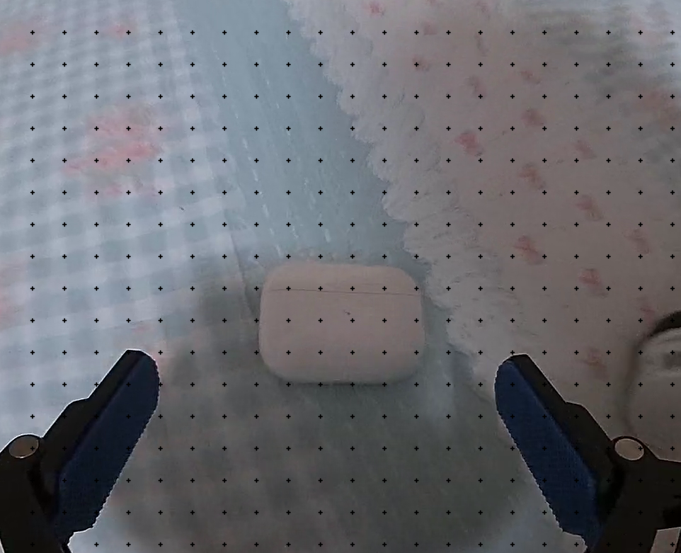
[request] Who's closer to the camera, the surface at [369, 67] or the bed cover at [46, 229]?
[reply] bed cover at [46, 229]
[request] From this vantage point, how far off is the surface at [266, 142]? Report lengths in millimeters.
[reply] 188
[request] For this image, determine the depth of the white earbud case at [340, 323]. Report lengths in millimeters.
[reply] 146
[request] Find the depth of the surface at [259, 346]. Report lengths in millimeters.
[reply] 149
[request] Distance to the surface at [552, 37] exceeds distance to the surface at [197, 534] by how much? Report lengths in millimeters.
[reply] 128
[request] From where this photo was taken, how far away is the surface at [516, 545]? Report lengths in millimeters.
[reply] 132
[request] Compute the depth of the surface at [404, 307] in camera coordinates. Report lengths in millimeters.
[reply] 155
